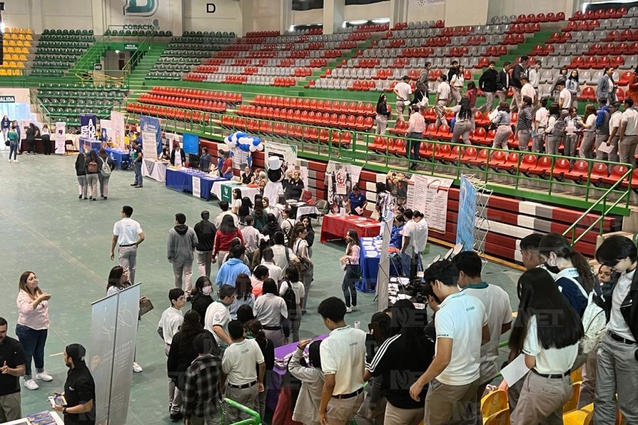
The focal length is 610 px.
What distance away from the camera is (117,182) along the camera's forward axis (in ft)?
70.9

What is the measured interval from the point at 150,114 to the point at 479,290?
1059 inches

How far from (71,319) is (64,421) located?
12.8 ft

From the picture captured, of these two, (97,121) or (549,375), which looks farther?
(97,121)

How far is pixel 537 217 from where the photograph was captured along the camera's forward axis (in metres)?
12.4

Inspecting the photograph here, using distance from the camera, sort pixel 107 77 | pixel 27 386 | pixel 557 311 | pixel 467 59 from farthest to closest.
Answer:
pixel 107 77
pixel 467 59
pixel 27 386
pixel 557 311

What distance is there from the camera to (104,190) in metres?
18.5

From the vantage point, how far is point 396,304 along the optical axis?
15.4ft

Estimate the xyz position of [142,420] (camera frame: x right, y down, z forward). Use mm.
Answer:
(-1894, 2239, 6566)

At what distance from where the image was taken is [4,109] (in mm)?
31297

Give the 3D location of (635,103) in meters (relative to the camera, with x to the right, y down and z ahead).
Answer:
(6.16, -2.12, 11.91)

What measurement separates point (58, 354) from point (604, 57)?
1631 centimetres

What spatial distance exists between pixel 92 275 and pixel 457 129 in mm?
9121

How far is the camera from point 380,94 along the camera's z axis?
22.6m

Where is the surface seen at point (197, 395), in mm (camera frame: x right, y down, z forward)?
(-1081, 1634, 5441)

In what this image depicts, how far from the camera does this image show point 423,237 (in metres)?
10.8

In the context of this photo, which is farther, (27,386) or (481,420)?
(27,386)

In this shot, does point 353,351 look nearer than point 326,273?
Yes

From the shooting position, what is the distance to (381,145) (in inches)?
689

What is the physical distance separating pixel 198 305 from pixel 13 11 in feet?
117

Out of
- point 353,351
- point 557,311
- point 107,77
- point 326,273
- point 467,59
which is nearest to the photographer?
point 557,311

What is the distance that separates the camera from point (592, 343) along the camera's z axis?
463 centimetres

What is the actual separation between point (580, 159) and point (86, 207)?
510 inches
